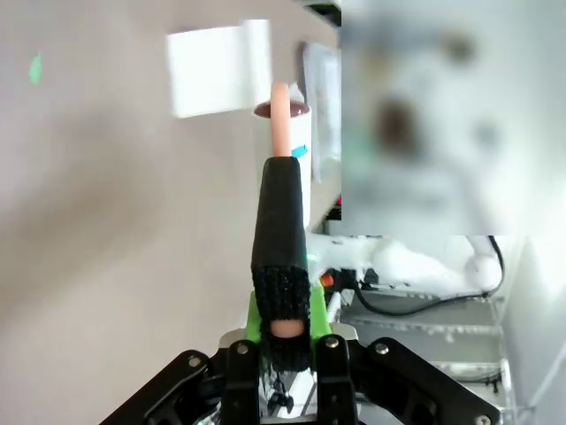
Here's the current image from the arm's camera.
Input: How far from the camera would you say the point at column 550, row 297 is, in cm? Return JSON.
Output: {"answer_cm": 231.1}
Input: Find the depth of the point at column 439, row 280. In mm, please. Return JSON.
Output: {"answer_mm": 983}
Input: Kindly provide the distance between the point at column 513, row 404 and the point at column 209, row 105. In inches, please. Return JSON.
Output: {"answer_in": 148.3}
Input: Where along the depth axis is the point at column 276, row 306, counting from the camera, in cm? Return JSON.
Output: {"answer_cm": 11.5}
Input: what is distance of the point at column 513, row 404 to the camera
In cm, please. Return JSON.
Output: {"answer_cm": 239.9}
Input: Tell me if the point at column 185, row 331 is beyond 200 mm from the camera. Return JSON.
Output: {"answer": true}
